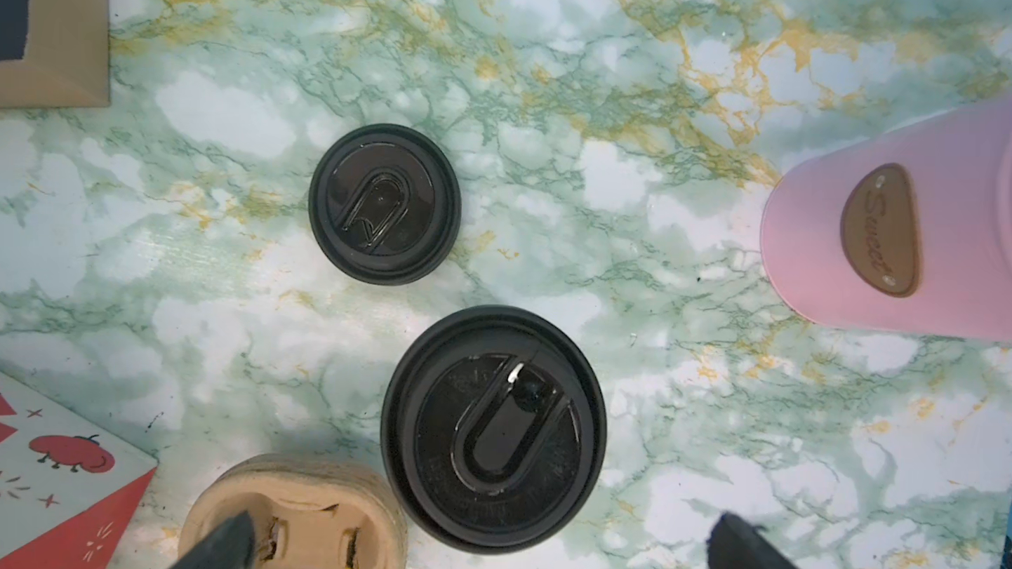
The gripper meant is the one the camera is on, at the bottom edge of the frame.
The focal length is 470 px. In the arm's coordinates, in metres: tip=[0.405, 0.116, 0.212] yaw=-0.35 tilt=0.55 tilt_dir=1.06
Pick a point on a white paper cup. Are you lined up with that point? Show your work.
White paper cup: pixel (491, 427)
Going straight down, the gripper lands at: (449, 443)
Offset right in the picture ≈ 0.015 m
Offset up in the picture ≈ 0.005 m
Picture right, in the arm's axes = (cos(yaw), sin(yaw)) = (cos(-0.35), sin(-0.35)) = (0.939, -0.343)
Picture up, in the arm's axes = (-sin(yaw), cos(yaw)) = (0.343, 0.939)
Move = offset right × picture right + offset up × picture up = 0.015 × (0.939, -0.343) + 0.005 × (0.343, 0.939) = (0.016, 0.000) m
New position = tip + move = (0.405, 0.116) + (0.016, 0.000) = (0.421, 0.116) m
Length of the move = √(0.016² + 0.000²) = 0.016 m
Lined up (within 0.02 m)? 0.016 < 0.02, so yes
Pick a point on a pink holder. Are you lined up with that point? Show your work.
Pink holder: pixel (933, 231)
Going straight down, the gripper lands at: (449, 443)
Offset right in the picture ≈ 0.206 m
Offset up in the picture ≈ 0.077 m
Picture right, in the arm's axes = (cos(yaw), sin(yaw)) = (cos(-0.35), sin(-0.35)) = (0.939, -0.343)
Picture up, in the arm's axes = (-sin(yaw), cos(yaw)) = (0.343, 0.939)
Move = offset right × picture right + offset up × picture up = 0.206 × (0.939, -0.343) + 0.077 × (0.343, 0.939) = (0.220, 0.002) m
New position = tip + move = (0.405, 0.116) + (0.220, 0.002) = (0.625, 0.118) m
Length of the move = √(0.220² + 0.002²) = 0.220 m
Lined up (within 0.02 m)? 0.220 ≥ 0.02, so no
